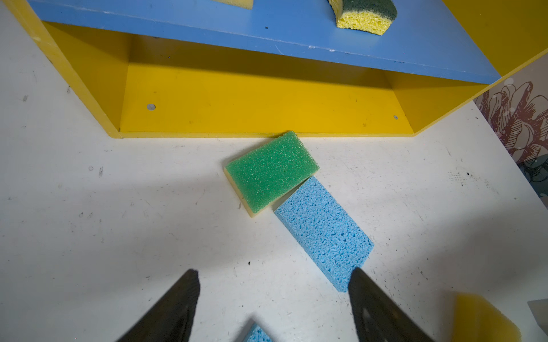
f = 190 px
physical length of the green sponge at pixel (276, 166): 11.5 cm
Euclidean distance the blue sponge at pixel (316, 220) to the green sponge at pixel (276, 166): 8.3 cm
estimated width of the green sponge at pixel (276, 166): 6.7 cm
